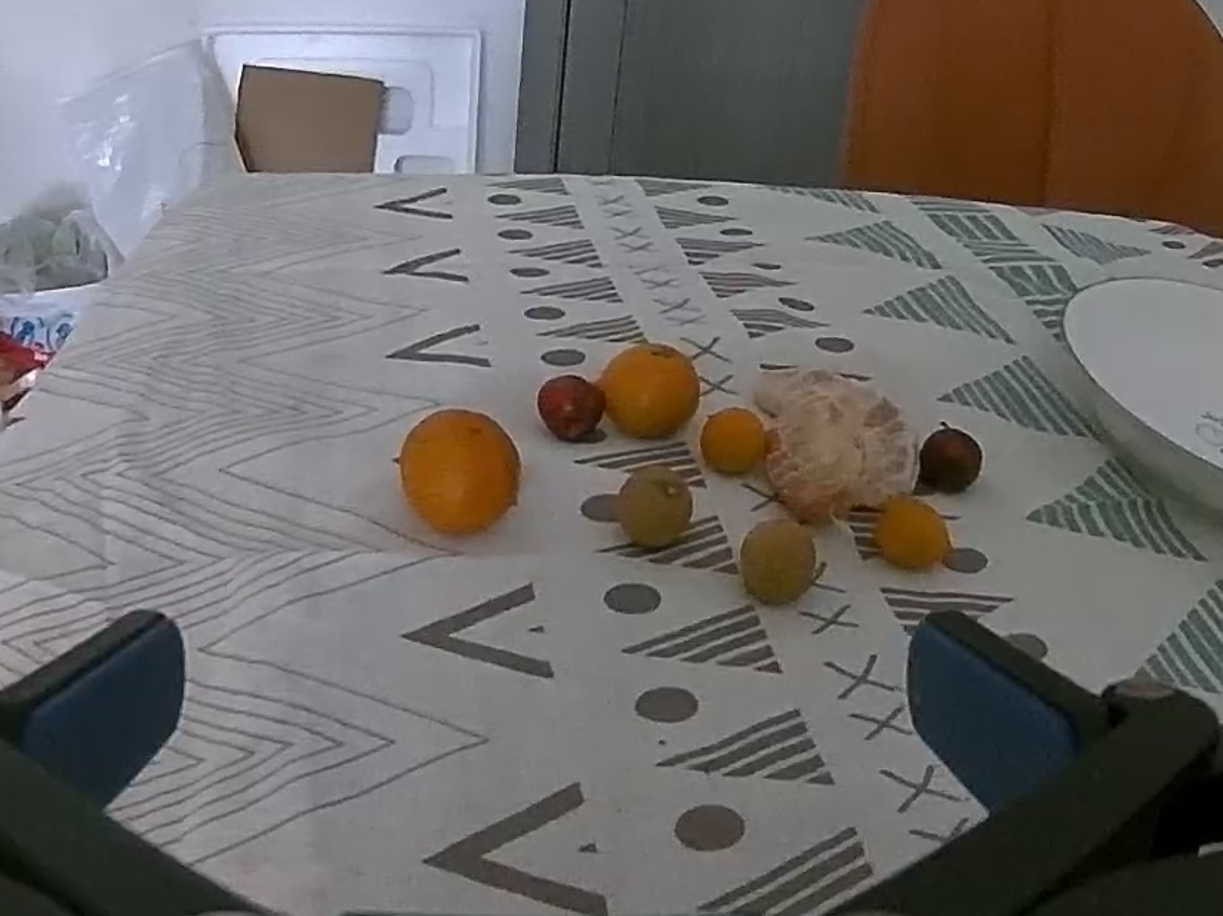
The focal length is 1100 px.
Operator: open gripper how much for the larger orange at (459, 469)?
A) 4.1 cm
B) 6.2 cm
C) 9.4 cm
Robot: A) 4.1 cm
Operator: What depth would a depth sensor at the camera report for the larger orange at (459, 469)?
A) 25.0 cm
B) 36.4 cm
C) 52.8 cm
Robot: B) 36.4 cm
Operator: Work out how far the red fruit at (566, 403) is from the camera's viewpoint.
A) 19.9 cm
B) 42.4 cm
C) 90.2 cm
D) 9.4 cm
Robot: B) 42.4 cm
